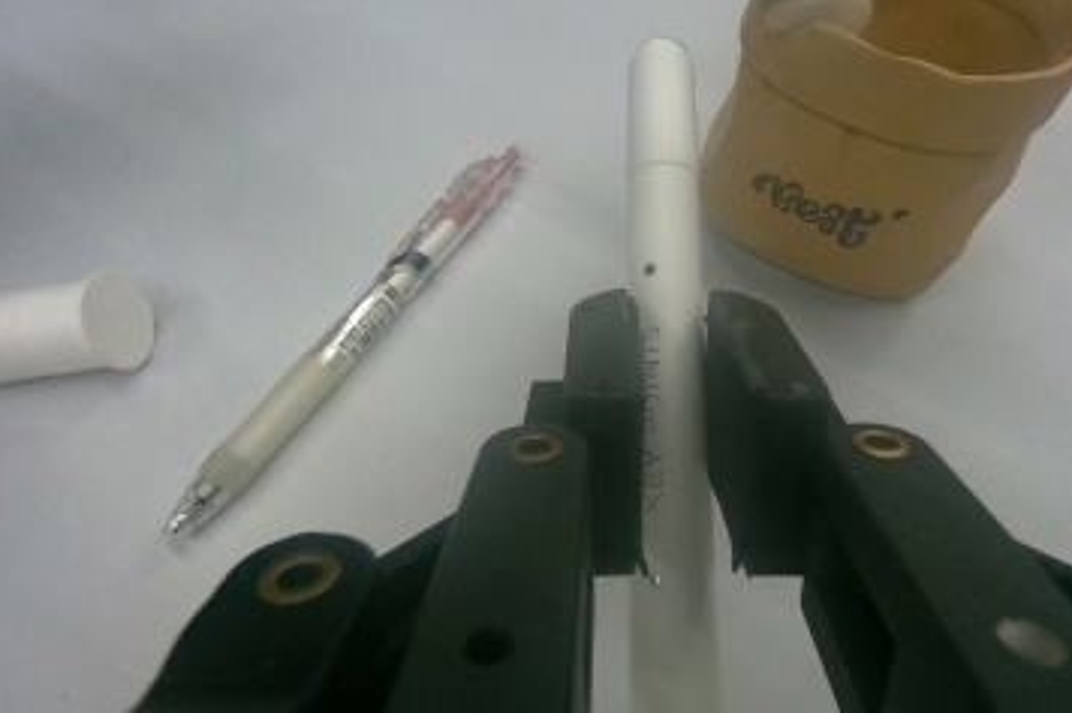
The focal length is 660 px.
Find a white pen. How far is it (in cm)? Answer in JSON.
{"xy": [230, 467], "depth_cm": 16.0}
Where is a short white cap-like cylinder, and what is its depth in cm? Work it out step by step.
Pixel: (67, 329)
Endpoints: (62, 286), (72, 372)
Size in the image = sqrt((72 - 62)^2 + (372 - 286)^2) = 87 px
Actual size: about 2.3 cm
Depth = focal length * actual size / size in the image = 660 * 2.3 / 87 = 17.4 cm
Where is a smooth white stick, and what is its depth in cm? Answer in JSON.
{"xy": [673, 603], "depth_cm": 8.4}
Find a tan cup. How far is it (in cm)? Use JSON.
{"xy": [868, 133], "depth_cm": 14.4}
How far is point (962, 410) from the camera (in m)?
0.17
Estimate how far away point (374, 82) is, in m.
0.25
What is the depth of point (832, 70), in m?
0.14
